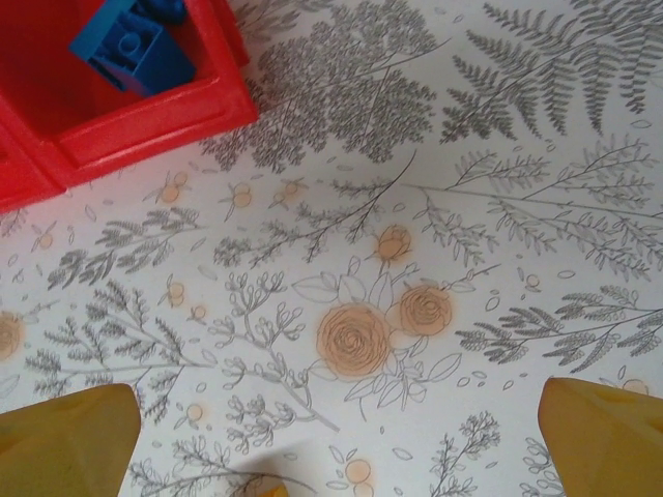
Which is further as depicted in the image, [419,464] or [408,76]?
[408,76]

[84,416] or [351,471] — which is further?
[351,471]

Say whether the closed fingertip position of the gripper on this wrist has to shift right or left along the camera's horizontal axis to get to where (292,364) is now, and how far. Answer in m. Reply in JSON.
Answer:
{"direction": "left", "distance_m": 0.024}

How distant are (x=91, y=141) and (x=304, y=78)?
12.6 cm

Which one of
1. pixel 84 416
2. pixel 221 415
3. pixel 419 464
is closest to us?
pixel 84 416

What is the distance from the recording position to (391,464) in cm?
20.2

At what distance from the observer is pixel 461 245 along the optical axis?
215 mm

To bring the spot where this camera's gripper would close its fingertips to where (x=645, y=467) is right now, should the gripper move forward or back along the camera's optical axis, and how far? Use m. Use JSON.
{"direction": "back", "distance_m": 0.029}

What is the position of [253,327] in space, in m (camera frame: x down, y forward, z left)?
(0.045, 0.226, 0.045)

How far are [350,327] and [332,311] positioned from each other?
0.044 feet

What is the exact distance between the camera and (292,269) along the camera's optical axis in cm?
22.8

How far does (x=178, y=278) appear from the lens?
239 millimetres

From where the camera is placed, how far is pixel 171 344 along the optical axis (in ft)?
0.763

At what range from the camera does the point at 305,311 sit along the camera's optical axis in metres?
0.223

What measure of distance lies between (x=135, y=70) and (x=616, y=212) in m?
0.264

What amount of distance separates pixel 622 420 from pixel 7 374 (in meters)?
0.311

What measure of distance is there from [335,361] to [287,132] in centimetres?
13.7

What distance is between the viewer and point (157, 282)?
241 mm

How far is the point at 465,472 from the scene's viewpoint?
19.6 centimetres

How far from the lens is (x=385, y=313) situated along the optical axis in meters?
0.216

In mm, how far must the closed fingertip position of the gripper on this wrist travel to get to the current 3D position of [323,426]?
131

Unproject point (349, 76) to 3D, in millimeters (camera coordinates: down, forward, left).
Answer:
(-104, 244, -9)

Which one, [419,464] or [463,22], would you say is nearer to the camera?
[419,464]

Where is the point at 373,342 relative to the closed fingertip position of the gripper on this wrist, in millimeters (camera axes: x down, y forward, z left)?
(14, 121, -19)

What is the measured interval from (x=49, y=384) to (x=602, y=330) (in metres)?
0.309

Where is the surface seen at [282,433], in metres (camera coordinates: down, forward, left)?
(0.098, 0.214, 0.028)

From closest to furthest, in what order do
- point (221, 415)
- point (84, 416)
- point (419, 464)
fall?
point (84, 416)
point (419, 464)
point (221, 415)
